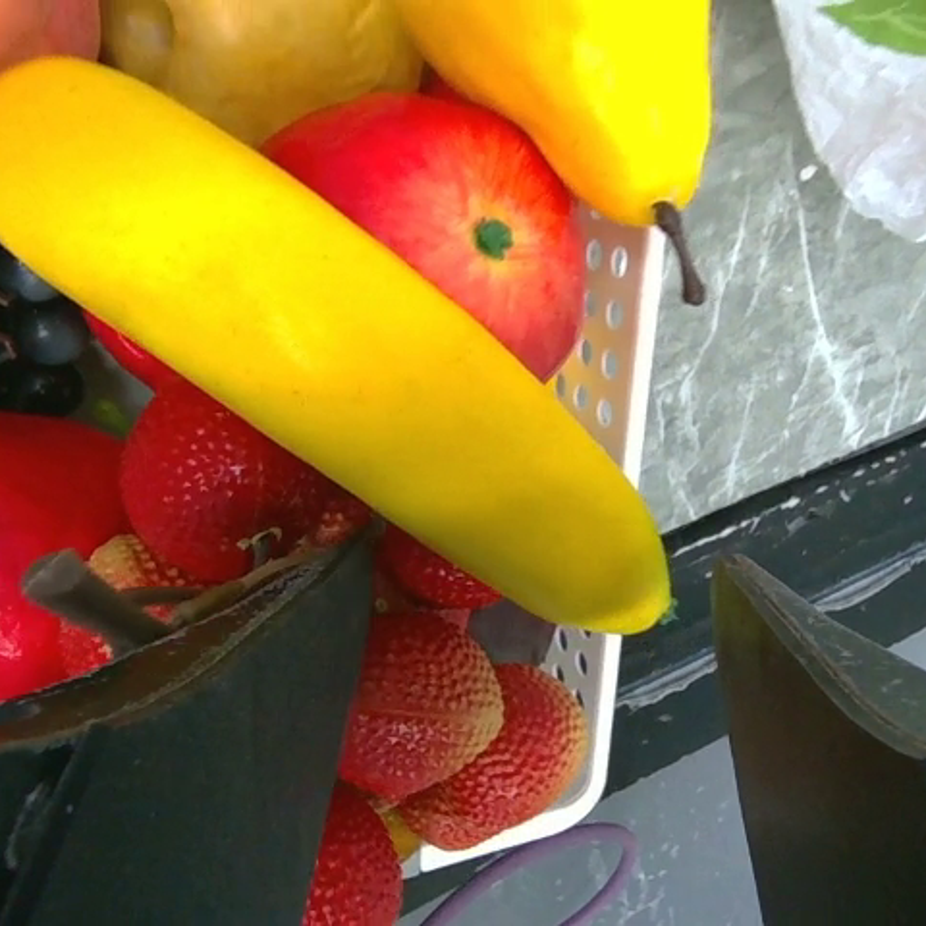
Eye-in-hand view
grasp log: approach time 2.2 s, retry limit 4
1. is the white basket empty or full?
full of fruit
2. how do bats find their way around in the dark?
Most bats use echolocation, sending out calls and listening for the echoes.
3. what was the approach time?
2.2 s
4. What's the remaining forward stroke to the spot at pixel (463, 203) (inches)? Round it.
I'd say 2 inches.
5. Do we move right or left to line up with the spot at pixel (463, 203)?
It's left for the spot at pixel (463, 203).
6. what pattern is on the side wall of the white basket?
rows of round holes
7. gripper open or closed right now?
open
